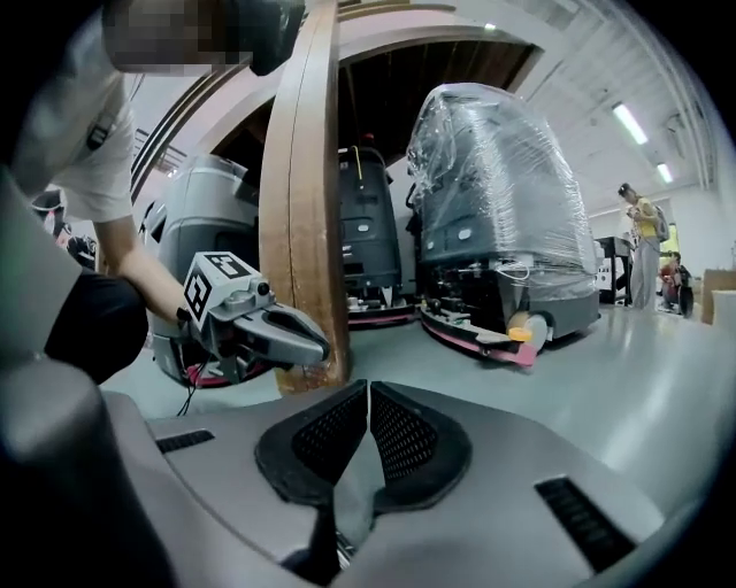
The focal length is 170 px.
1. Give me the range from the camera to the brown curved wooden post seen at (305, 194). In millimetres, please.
About 311 mm.
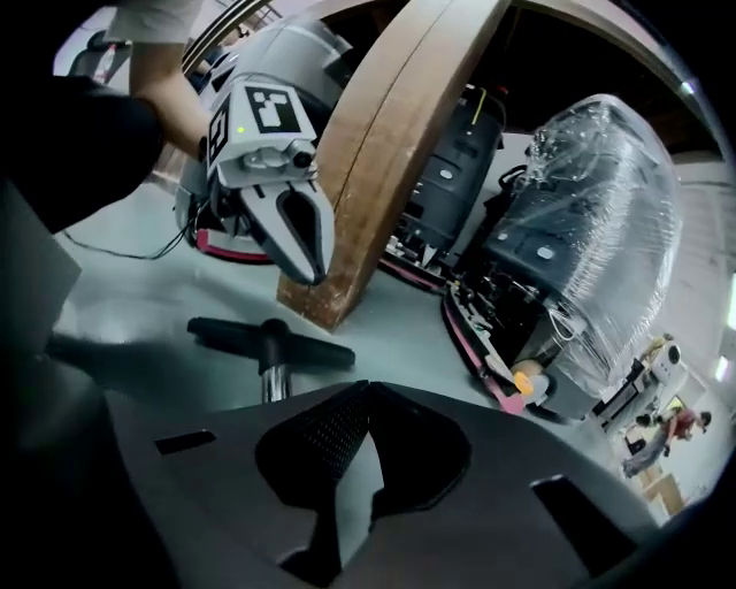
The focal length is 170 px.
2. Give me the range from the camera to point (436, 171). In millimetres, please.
About 653 mm.
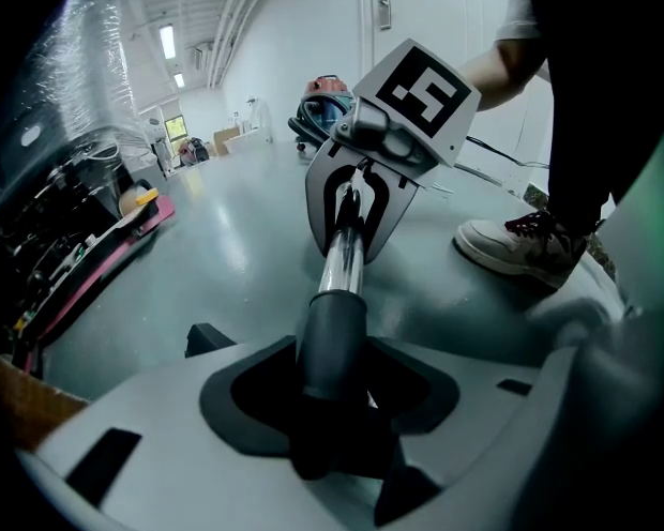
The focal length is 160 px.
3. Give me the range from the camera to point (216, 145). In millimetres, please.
About 2406 mm.
